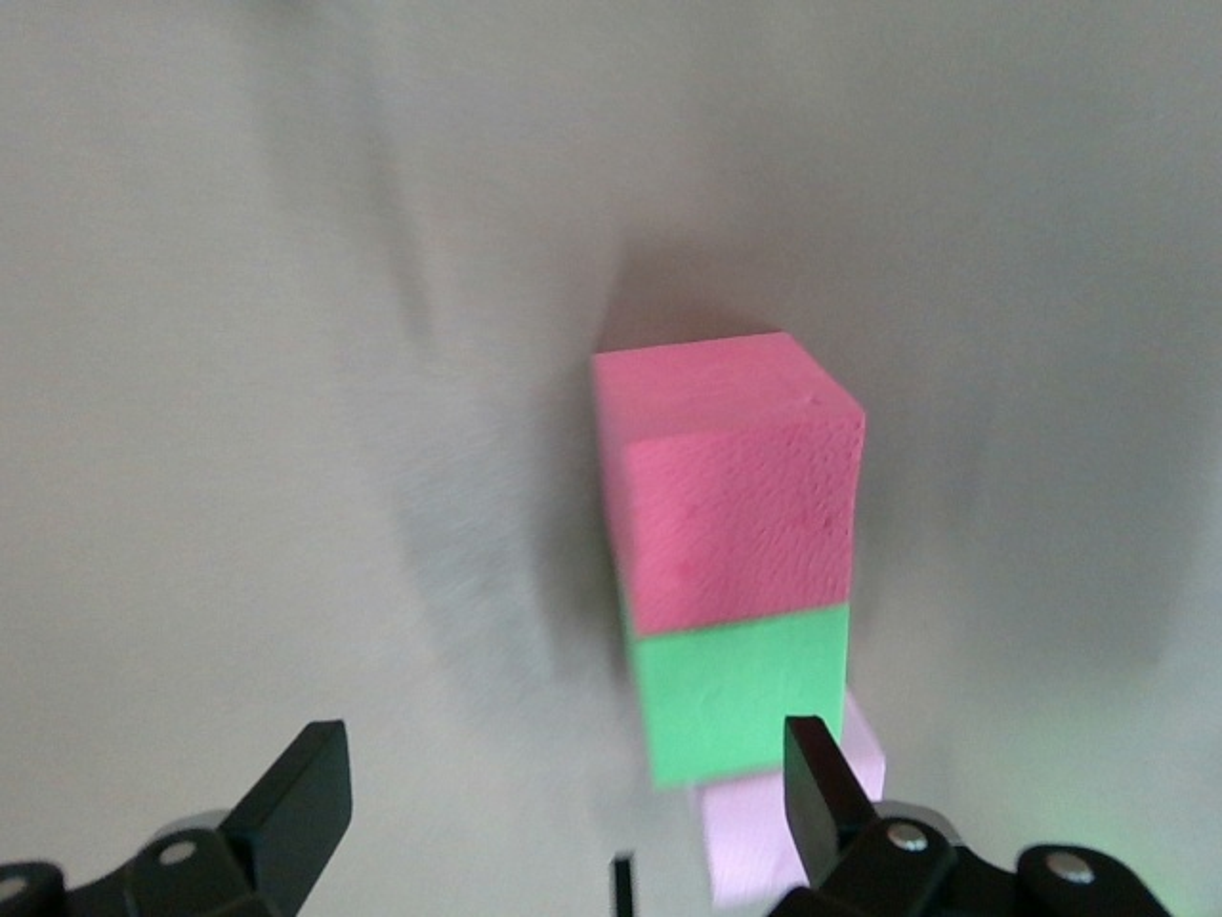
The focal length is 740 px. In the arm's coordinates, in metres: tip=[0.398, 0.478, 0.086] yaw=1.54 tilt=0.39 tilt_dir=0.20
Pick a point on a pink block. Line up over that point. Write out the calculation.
Pink block: pixel (732, 440)
Going straight down, the gripper lands at: (553, 514)
Offset right in the image ≈ 0.039 m
Offset up in the image ≈ 0.058 m
Image right, in the arm's axes = (cos(yaw), sin(yaw)) = (cos(1.54), sin(1.54)) = (0.031, 1.000)
Image up, in the arm's axes = (-sin(yaw), cos(yaw)) = (-1.000, 0.031)
Move = offset right × image right + offset up × image up = 0.039 × (0.031, 1.000) + 0.058 × (-1.000, 0.031) = (-0.057, 0.041) m
Target = tip + move = (0.398, 0.478) + (-0.057, 0.041) = (0.341, 0.519) m
Distance to move = √((-0.057)² + 0.041²) = 0.070 m
Lined up already (within 0.02 m)? 0.070 ≥ 0.02, so no
